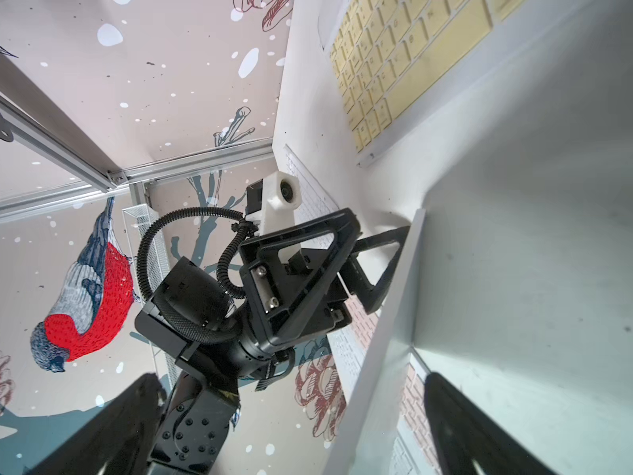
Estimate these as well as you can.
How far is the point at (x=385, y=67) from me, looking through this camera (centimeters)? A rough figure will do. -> 20
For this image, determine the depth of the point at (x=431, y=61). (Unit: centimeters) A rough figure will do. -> 16
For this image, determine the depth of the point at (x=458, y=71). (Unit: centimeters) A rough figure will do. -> 15
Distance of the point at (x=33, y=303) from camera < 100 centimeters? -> Yes.
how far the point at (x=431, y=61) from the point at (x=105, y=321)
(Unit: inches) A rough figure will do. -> 30
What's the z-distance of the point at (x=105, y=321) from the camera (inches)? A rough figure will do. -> 23
